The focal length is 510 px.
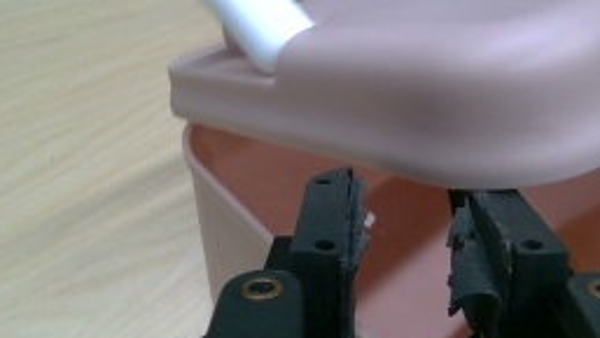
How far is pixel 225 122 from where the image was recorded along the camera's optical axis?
0.564ft

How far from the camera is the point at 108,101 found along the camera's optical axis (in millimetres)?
403

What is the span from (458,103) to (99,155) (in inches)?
12.65

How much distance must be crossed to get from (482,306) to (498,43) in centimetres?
4.5

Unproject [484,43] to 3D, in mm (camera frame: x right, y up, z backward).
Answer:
(32, 22, -85)

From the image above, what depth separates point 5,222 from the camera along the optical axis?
12.63 inches

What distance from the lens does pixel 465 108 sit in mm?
86

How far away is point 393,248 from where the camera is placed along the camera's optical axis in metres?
0.322

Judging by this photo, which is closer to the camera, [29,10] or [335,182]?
[335,182]

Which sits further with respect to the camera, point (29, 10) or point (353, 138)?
point (29, 10)

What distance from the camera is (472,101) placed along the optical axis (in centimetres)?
8.5

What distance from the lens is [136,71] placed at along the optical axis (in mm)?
432

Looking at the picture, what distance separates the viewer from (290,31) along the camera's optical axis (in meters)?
0.130

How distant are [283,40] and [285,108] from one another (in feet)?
0.056

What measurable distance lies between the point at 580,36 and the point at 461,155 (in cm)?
3.0

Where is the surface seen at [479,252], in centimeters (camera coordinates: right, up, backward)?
(3.1, -1.4, -8.4)

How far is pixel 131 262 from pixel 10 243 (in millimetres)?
69

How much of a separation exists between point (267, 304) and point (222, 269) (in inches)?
6.46

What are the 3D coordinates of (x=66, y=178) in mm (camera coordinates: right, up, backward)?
(-149, -7, -347)

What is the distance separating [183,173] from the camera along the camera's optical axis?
14.06 inches

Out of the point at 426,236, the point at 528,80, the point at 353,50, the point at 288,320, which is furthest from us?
the point at 426,236

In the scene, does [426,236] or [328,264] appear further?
[426,236]

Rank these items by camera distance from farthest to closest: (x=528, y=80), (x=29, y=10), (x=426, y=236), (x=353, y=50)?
(x=29, y=10) > (x=426, y=236) > (x=353, y=50) > (x=528, y=80)
